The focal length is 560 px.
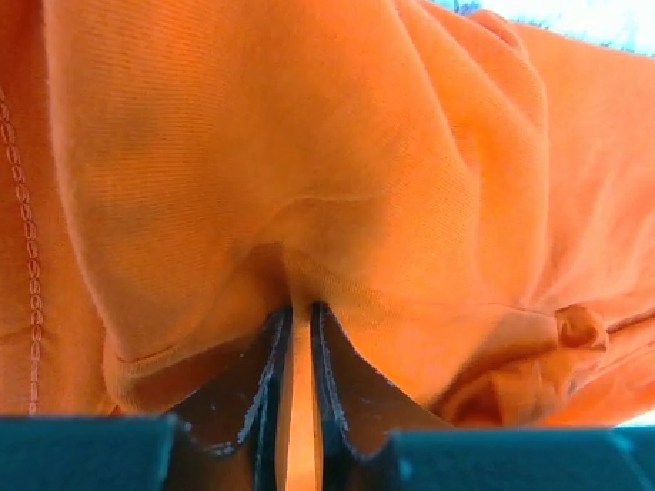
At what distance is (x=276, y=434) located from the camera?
0.103 metres

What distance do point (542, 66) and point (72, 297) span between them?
13.8cm

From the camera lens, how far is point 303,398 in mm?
154

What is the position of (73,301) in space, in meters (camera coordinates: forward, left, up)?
(0.112, 0.052, -0.012)

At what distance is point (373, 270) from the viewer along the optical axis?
0.469 ft

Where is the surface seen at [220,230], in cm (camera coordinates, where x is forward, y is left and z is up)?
(12.0, 2.3, 0.3)

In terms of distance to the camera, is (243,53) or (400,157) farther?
(400,157)

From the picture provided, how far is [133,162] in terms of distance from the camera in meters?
0.102

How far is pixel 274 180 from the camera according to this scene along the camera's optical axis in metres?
0.123

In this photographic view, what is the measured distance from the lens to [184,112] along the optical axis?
0.104 meters

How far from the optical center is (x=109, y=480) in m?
0.032

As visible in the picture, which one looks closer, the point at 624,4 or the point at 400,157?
the point at 400,157

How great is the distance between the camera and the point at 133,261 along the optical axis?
0.353ft

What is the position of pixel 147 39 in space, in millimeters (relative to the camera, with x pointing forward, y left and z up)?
(95, 31, 35)

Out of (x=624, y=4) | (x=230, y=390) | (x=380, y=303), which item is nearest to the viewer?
(x=230, y=390)

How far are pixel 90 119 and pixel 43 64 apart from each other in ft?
0.038

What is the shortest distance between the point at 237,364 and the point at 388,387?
0.028m

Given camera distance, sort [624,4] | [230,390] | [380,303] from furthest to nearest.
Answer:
[624,4]
[380,303]
[230,390]

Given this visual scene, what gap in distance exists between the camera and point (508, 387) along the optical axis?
217 millimetres

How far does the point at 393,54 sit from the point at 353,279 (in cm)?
5.5

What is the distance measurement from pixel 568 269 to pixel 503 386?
0.052 m

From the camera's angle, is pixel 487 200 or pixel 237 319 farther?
pixel 487 200

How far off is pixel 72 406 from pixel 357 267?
2.91 inches
